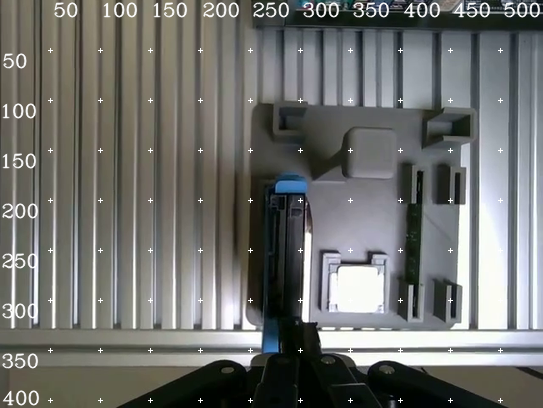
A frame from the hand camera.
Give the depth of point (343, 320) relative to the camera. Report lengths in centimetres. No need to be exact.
32
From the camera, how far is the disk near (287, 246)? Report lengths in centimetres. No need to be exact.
18
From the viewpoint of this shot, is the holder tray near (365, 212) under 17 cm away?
No.
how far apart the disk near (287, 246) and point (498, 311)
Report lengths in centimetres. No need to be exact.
28
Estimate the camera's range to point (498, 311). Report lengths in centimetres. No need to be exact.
33
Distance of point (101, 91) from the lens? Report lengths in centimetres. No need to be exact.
33
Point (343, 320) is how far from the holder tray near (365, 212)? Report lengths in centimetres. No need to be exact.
11
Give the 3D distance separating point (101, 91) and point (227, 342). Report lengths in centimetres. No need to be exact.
28
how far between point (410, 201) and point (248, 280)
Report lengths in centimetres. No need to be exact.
17
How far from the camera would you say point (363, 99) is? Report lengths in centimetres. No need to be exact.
33
